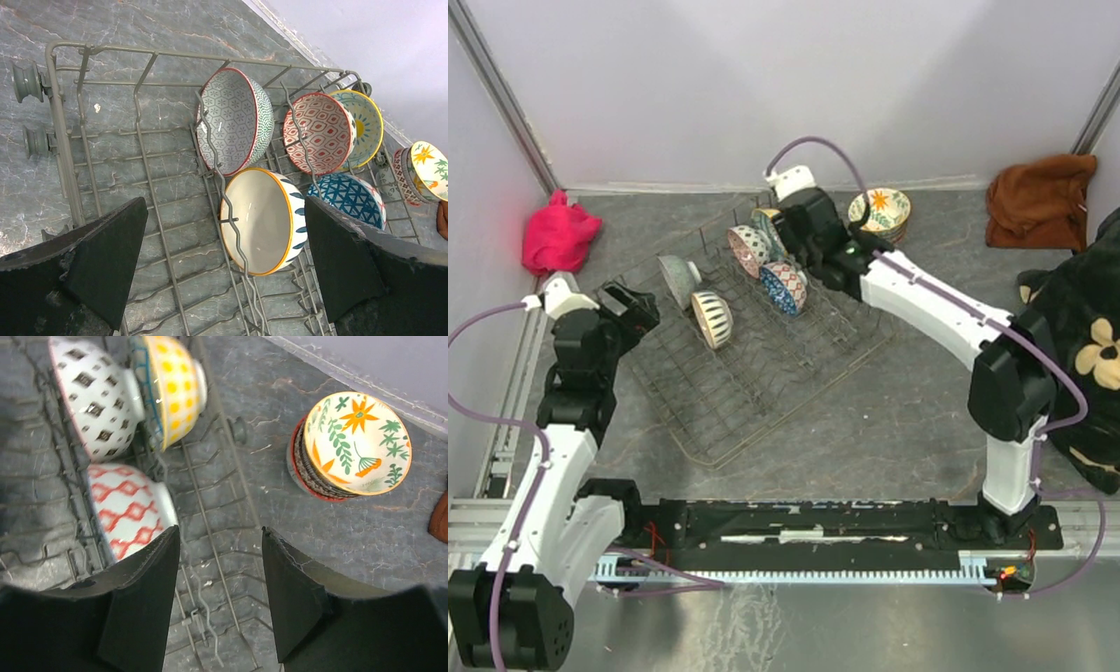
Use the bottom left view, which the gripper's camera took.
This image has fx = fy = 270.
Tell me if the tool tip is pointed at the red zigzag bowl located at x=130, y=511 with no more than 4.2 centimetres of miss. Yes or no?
No
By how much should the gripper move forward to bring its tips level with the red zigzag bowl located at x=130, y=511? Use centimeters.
Approximately 4.7 centimetres
